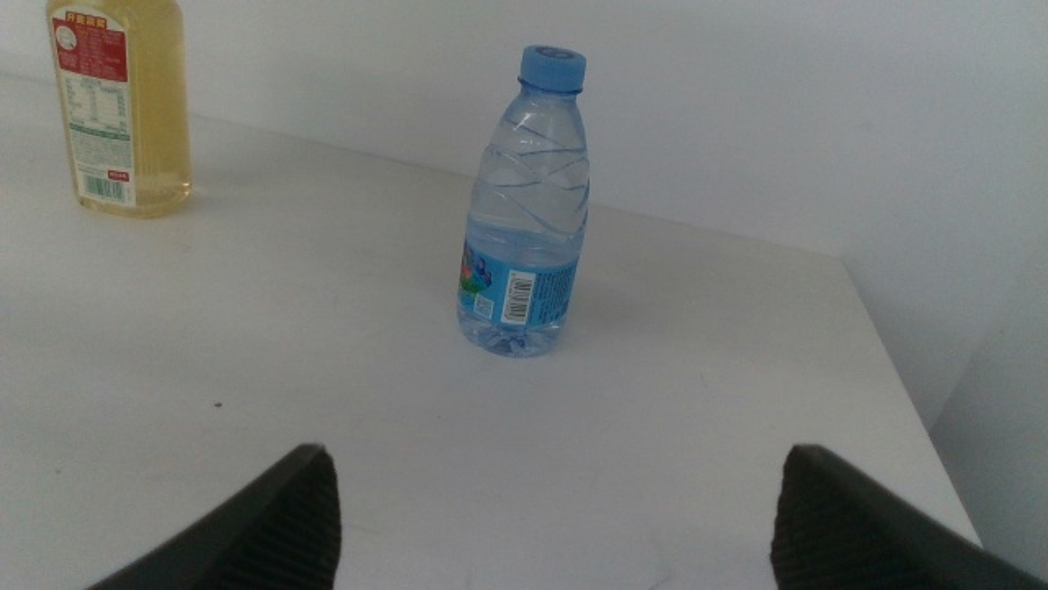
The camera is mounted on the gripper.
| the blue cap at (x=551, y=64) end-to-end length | 31 mm |
